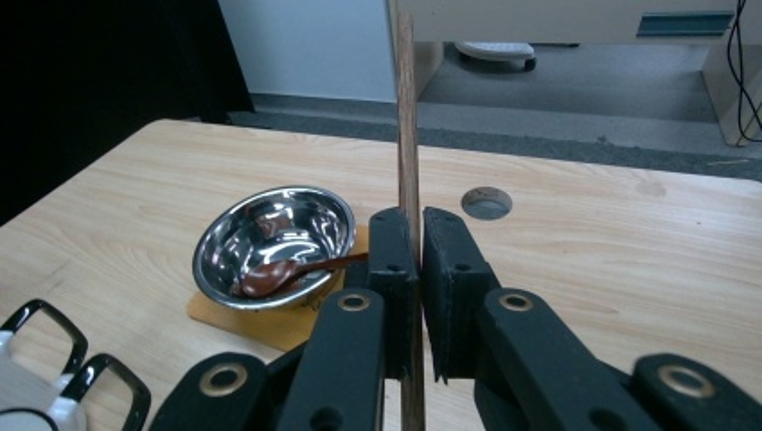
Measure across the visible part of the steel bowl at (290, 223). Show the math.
Physical size ~ 13.3 cm
Opposite edges: (193, 261), (354, 234)
Size in pixels = sqrt((354 - 193)**2 + (261 - 234)**2) = 163 px
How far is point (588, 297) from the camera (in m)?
0.299
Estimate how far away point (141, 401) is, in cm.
24.6
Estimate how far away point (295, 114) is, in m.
1.847
